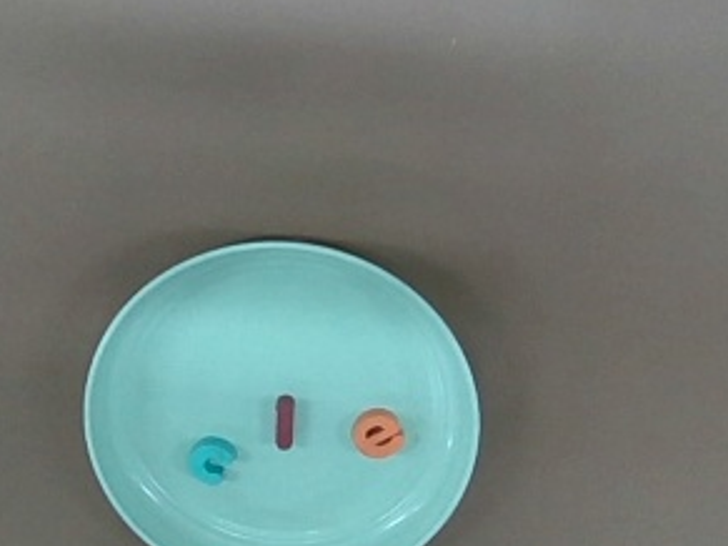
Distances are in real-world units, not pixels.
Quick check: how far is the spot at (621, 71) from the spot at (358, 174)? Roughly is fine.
about 13 cm
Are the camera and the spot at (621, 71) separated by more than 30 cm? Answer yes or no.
yes
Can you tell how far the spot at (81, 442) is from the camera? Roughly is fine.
about 52 cm
